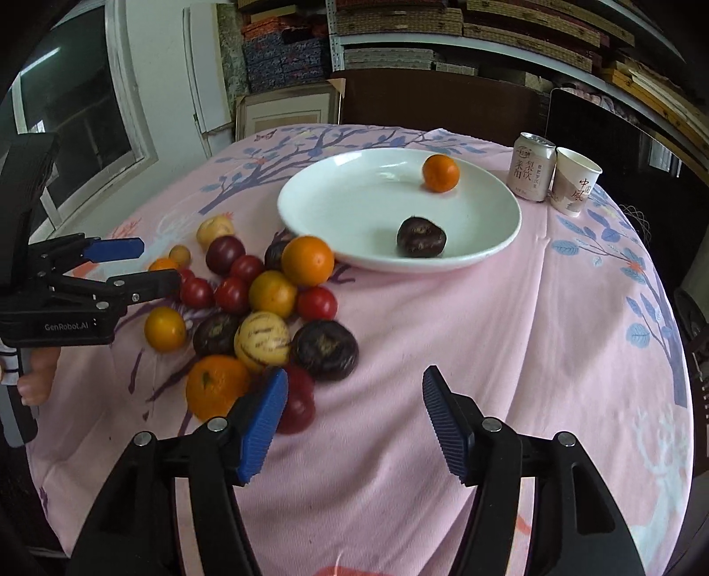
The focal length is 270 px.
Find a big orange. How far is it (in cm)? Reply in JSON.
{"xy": [309, 258], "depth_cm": 17.4}
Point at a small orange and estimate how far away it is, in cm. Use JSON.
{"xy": [442, 173], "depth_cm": 28.8}
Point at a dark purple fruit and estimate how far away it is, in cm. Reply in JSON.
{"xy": [419, 239], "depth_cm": 21.2}
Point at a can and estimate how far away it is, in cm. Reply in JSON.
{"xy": [532, 165], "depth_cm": 26.9}
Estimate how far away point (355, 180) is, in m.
0.33
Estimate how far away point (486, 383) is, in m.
0.16
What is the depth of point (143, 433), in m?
0.06
